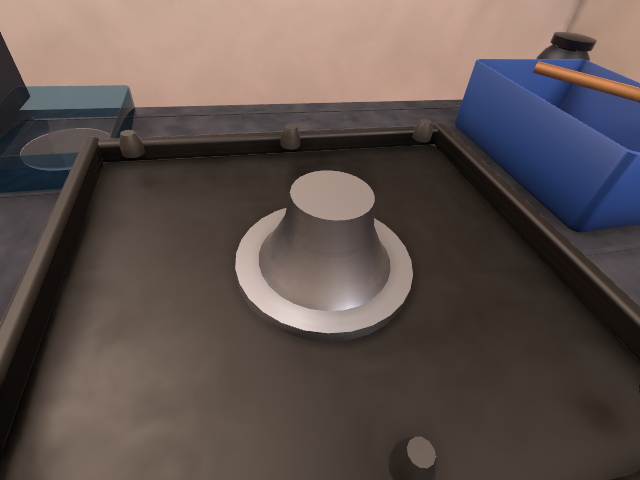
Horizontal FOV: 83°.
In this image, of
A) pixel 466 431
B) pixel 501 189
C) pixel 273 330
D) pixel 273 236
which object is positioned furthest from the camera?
pixel 501 189

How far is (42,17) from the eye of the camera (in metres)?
1.351

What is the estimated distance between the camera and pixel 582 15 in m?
1.798

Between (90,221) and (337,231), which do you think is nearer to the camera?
(337,231)

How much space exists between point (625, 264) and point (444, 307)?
289 mm

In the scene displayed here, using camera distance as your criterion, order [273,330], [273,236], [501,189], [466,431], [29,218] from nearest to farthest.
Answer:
[466,431]
[273,330]
[273,236]
[501,189]
[29,218]

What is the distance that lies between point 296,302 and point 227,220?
0.377 ft

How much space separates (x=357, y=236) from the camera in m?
0.230

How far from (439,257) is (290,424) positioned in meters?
0.179

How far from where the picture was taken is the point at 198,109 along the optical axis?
2.011 ft

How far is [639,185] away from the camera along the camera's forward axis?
15.69 inches

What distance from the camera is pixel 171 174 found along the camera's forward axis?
1.187ft

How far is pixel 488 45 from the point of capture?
1.843 metres

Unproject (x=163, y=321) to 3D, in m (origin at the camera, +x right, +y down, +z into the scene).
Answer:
(-0.103, 0.054, 0.238)

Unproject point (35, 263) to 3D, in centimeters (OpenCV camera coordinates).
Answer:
(-18.5, 1.5, 23.3)

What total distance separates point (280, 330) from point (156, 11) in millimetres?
1645

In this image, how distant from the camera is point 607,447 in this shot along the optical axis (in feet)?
0.657

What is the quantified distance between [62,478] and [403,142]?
0.417m

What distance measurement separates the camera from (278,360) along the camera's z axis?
0.733ft

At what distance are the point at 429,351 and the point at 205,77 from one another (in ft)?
5.615

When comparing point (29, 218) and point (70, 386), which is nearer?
point (70, 386)

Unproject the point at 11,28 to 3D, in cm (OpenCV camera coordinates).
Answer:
(-115.8, -79.4, 135.1)

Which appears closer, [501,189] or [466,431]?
[466,431]
